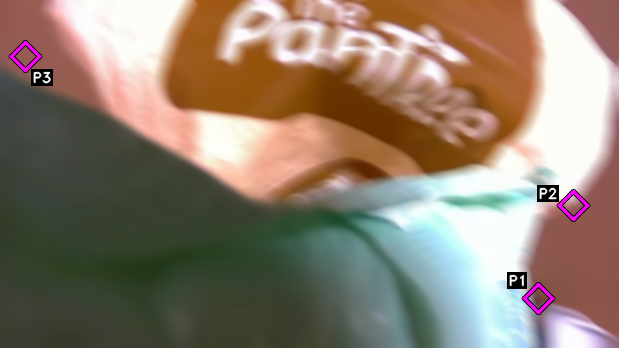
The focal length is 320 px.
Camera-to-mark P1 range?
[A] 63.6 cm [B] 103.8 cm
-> [A]
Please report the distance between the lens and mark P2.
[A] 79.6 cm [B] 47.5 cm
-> [B]
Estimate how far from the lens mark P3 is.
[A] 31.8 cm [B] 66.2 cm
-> [A]
